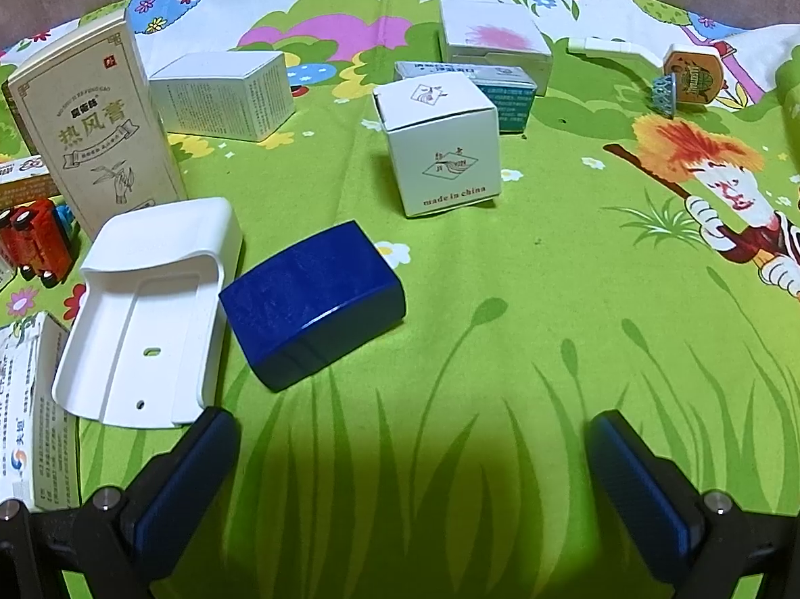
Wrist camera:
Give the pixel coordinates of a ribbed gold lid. This photo doesn't show any ribbed gold lid.
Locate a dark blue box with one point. (312,305)
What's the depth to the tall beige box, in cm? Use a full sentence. The depth of the tall beige box is 11.5 cm.
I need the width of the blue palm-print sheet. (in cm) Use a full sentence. The camera can't see the blue palm-print sheet from here.
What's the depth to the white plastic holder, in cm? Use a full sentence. Measured from the camera, the white plastic holder is 13.1 cm away.
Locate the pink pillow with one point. I can't see the pink pillow here.
